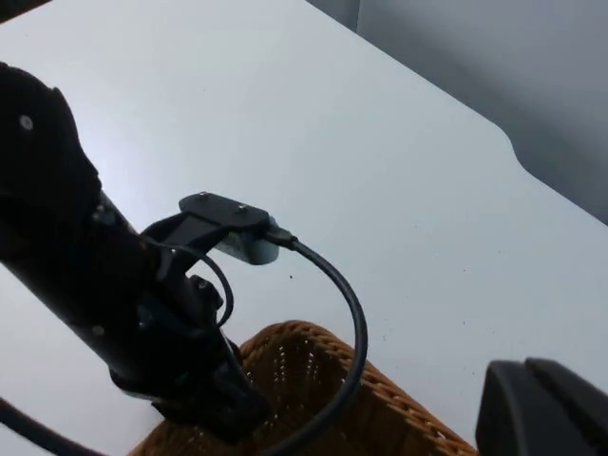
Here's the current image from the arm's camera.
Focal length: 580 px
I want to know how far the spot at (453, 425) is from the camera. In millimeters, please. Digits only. 421
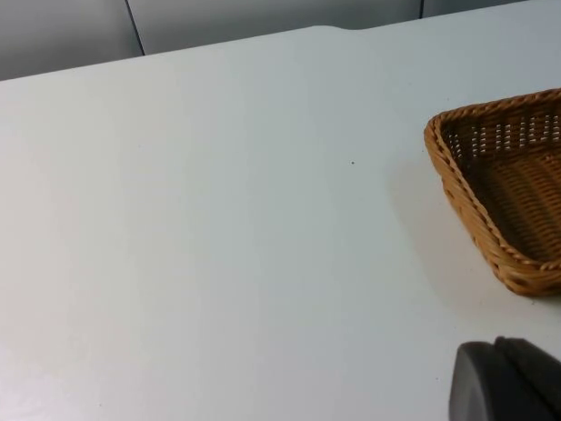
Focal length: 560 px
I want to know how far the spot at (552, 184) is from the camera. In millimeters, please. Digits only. 507
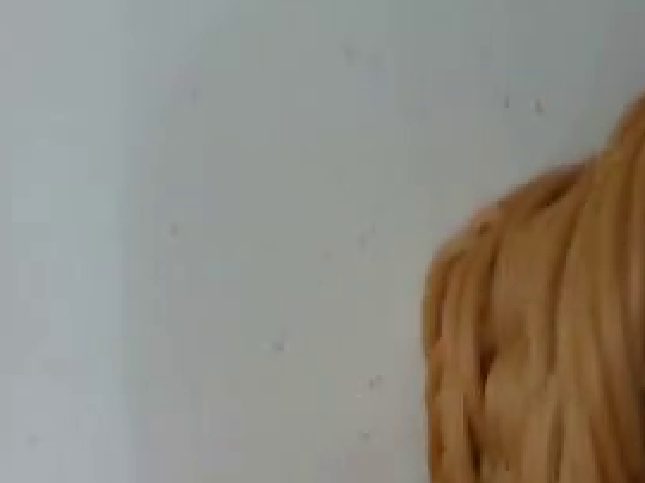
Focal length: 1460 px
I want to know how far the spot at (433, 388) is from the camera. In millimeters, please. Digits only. 227
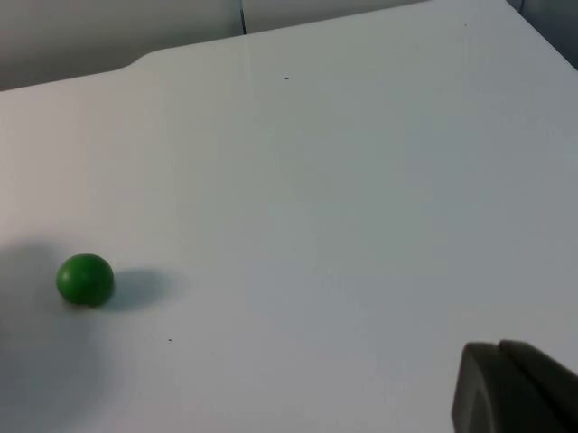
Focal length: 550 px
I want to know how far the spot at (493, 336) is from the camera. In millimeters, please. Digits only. 425
